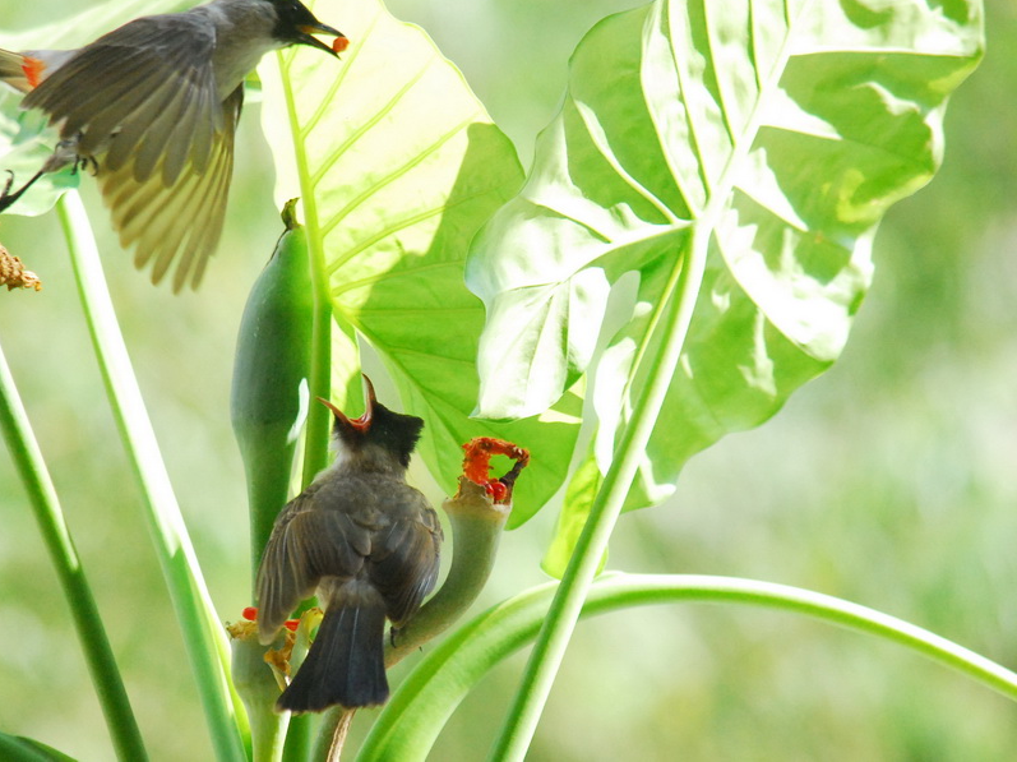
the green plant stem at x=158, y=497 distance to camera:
84.0 cm
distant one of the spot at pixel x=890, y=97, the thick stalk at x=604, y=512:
the spot at pixel x=890, y=97
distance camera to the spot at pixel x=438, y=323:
94.8 cm
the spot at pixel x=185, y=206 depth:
85.6 cm
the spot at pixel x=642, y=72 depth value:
87.1 cm
